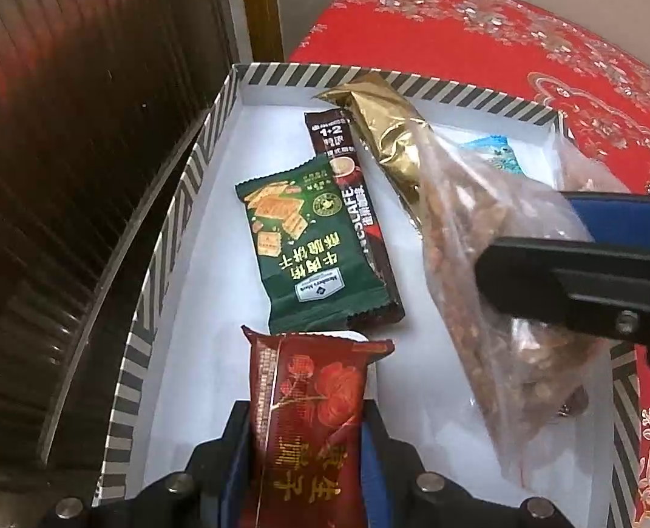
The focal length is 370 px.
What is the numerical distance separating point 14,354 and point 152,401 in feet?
0.909

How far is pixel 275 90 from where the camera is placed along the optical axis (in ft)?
0.753

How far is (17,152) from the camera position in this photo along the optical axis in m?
0.242

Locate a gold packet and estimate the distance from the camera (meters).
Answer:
(394, 134), 0.180 meters

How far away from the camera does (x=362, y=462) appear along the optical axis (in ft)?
0.303

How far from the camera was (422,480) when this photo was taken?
0.073 m

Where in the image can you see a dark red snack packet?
(309, 444)

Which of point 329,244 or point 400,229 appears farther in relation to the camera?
point 400,229

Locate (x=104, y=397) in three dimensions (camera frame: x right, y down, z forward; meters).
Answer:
(-0.290, 0.168, 0.404)

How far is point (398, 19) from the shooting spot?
340 mm

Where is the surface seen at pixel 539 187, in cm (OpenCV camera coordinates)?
(5.9, -2.3, 8.9)

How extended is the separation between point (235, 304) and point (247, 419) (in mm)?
78

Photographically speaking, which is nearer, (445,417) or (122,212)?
(445,417)

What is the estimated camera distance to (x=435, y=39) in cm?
31.9

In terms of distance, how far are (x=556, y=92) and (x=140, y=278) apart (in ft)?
1.765

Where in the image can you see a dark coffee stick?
(357, 201)

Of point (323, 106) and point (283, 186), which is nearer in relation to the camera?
point (283, 186)

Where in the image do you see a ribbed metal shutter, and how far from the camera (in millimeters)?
(5, 170), 233 millimeters

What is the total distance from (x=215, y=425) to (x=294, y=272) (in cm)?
7.6

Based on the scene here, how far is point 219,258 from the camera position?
18.4cm

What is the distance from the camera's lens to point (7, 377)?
0.264m

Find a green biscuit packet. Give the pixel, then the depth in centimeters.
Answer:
(303,243), 17.3 centimeters
